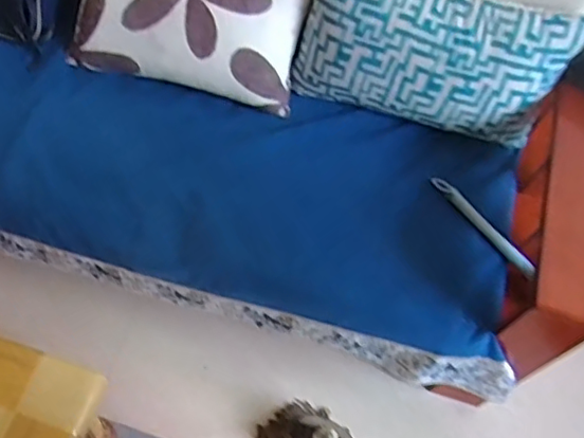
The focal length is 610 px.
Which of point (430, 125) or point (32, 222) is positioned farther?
point (430, 125)

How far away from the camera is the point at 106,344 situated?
1353mm

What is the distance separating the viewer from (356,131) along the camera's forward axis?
1.261 meters

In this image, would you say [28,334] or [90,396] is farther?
[28,334]

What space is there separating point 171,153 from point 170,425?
61.6 cm

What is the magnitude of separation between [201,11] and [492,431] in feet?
3.579

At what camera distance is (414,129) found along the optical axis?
4.208 feet

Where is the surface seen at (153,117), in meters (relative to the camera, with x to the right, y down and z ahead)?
(-0.283, -0.200, 1.229)

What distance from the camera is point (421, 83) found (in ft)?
4.010

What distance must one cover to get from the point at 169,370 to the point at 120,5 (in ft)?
2.577

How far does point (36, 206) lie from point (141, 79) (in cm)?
34.5

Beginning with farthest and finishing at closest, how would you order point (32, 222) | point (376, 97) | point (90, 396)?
point (376, 97), point (32, 222), point (90, 396)

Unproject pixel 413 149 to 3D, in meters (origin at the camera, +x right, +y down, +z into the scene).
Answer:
(0.232, -0.130, 1.270)

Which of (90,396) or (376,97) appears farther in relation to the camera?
(376,97)

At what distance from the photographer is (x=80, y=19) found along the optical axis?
1.270 m

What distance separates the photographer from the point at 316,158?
48.31 inches

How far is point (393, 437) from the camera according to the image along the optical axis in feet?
4.329

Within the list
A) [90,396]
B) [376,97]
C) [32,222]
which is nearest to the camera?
[90,396]

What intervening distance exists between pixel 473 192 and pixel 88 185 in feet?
2.456

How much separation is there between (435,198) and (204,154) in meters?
0.459

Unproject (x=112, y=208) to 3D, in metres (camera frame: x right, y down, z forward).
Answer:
(-0.344, -0.017, 1.128)

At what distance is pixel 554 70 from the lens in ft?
3.957

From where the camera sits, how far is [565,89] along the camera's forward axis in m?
1.262
